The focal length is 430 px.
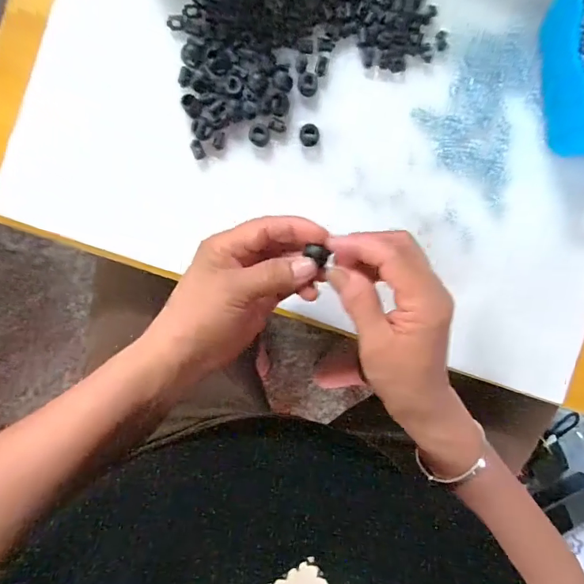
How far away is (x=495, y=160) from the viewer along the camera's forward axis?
38.3cm

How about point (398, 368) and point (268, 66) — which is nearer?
point (398, 368)

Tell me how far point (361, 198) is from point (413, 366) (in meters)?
0.177

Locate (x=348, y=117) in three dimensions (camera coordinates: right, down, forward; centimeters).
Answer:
(5.0, -14.7, 38.3)

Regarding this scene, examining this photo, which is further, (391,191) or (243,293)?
(391,191)

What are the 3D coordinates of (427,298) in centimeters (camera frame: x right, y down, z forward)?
(8.1, 0.4, 25.1)

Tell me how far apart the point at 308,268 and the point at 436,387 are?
113 millimetres

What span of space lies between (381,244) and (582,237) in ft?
0.778

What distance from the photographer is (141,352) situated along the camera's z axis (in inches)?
10.97

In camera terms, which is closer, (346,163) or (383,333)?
(383,333)

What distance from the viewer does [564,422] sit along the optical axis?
65.3 centimetres

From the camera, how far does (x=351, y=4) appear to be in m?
0.387

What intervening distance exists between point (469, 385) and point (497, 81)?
10.86 inches

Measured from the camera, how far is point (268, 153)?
383mm

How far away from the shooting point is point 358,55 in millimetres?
385

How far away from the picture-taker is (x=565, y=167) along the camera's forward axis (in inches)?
14.80

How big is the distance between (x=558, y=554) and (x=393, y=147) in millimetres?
364

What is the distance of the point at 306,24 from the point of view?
15.11 inches

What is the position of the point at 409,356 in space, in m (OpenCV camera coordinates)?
(0.073, 0.040, 0.256)

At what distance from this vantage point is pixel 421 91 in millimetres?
388

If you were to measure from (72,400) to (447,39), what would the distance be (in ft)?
1.369
